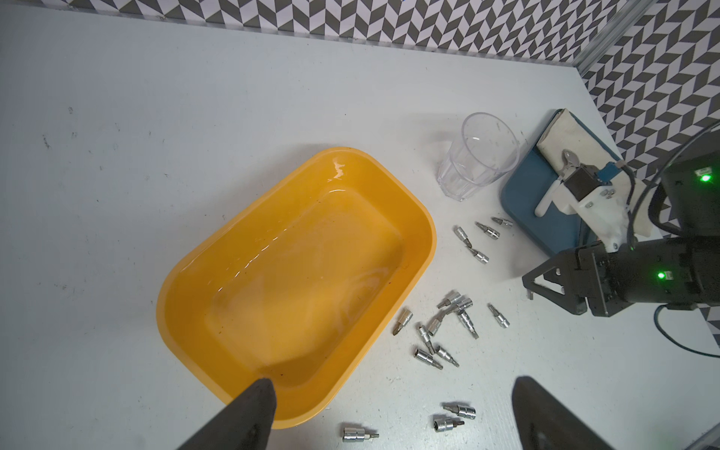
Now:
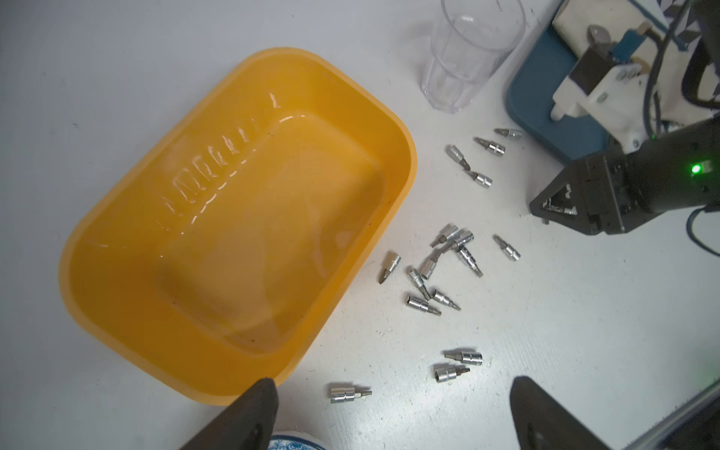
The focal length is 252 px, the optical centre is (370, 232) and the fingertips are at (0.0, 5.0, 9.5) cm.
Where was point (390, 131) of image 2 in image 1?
[416, 215]
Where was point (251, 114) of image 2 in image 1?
[310, 187]
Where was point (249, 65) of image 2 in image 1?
[319, 157]
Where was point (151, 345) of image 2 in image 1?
[213, 367]
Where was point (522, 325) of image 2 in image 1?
[510, 386]
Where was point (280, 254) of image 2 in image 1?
[314, 300]
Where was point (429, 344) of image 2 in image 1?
[430, 394]
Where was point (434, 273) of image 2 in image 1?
[439, 331]
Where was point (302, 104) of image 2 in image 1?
[347, 183]
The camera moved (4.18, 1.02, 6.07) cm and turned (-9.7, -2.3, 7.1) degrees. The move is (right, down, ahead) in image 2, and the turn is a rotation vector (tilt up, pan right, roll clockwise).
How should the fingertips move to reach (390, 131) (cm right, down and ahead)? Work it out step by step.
Same point in image 1: (416, 215)
Lens distortion: small, but non-square pixels can throw off triangulation
Depth by eye ≈ 24.4 cm
Right of the camera ≈ 1.9 cm
Down from the camera ≈ -9.1 cm
Offset = (right, down, depth) - fingertips = (1.9, -9.1, 24.4) - (0.0, 5.0, 9.5) = (1.9, -14.1, 14.9) cm
If I closed now, would that point be between the fingertips? no
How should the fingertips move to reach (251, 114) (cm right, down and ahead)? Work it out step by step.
Same point in image 1: (310, 187)
Lens distortion: small
Corrected for the turn = (310, 187) rotated by (9.7, 2.3, -7.1) degrees = (310, 150)
Shift in x = 310 - 251 = 59 px
Pixels from centre = 310 - 370 = -60 px
Depth = (focal length · move right - pixels from centre · move ahead) / shift = (252 · 4.18 - (-60) · 6.07) / 59 = (1053.36 - (-364.2)) / 59 = 1417.56 / 59 = 24.0 cm
Right of the camera ≈ -11.3 cm
Down from the camera ≈ -10.5 cm
Offset = (right, down, depth) - fingertips = (-11.3, -10.5, 24.0) - (0.0, 5.0, 9.5) = (-11.3, -15.5, 14.5) cm
If I closed now, would that point be between the fingertips? no
